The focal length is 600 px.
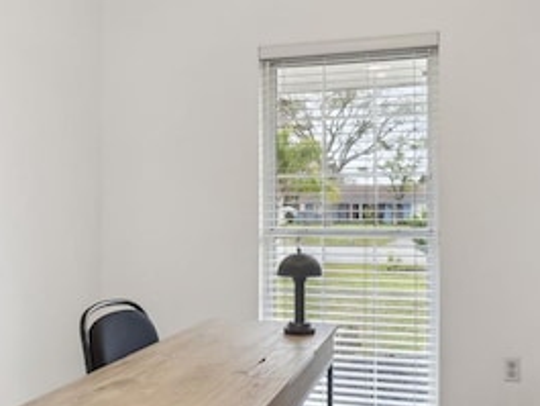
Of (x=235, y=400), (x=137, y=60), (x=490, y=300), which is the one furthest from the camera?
(x=137, y=60)

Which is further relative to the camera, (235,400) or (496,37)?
(496,37)

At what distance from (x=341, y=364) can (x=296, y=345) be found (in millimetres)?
1350

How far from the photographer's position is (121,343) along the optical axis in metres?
2.20

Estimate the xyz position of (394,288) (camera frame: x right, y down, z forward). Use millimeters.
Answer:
(689, 473, 3265)

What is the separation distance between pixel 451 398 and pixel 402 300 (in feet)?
1.84

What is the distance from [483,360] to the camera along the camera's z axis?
3.05 m

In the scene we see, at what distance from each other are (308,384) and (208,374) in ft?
1.17

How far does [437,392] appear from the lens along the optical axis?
316 cm

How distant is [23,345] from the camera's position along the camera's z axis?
10.1 feet

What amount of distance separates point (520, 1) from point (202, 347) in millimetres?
2335

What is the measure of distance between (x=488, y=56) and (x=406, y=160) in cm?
67

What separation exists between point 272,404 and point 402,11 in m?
2.39

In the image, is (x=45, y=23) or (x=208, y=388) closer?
(x=208, y=388)

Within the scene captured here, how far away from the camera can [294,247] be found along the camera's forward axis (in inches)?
136

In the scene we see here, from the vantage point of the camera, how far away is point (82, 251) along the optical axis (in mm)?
3577

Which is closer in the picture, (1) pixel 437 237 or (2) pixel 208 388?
(2) pixel 208 388

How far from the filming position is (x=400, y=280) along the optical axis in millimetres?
3256

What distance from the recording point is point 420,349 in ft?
10.6

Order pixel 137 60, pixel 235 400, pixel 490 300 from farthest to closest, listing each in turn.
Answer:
1. pixel 137 60
2. pixel 490 300
3. pixel 235 400

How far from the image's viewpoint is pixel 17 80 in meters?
3.04

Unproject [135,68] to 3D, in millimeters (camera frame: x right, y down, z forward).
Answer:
(-817, -822, 3699)

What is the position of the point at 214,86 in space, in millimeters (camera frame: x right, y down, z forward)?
(-318, -682, 3536)
